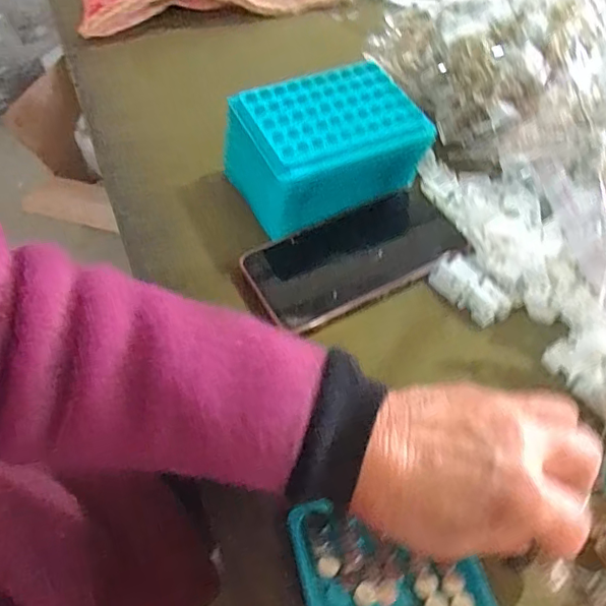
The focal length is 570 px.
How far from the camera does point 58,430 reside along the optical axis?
253 mm

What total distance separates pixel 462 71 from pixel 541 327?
222 millimetres

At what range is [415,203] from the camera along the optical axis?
1.562ft

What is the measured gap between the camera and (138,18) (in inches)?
22.57

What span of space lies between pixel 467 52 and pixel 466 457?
352 millimetres

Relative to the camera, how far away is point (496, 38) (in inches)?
18.38

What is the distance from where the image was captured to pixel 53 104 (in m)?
1.197

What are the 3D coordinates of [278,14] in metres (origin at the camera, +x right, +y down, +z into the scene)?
(-0.027, -0.318, 0.624)

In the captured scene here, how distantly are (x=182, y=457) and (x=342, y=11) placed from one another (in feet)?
1.841

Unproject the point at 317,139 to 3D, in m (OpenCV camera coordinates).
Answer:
(0.010, -0.114, 0.396)

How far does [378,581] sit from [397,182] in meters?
0.281

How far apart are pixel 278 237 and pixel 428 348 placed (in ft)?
0.449

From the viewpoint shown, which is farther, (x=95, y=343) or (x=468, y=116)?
(x=468, y=116)

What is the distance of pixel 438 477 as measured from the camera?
0.245 meters

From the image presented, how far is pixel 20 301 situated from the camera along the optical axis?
25.0 centimetres

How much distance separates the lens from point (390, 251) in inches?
19.70

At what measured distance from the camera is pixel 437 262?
417 millimetres

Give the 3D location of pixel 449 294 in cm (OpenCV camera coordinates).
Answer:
(10.8, -0.6, 41.2)

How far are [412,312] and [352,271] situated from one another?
0.099 m

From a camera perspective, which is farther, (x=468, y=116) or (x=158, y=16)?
(x=158, y=16)

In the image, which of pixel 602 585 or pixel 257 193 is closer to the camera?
pixel 602 585

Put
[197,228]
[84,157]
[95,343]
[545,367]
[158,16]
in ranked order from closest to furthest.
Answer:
[95,343] < [545,367] < [197,228] < [158,16] < [84,157]

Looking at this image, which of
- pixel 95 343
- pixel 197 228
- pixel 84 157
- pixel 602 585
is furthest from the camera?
pixel 84 157
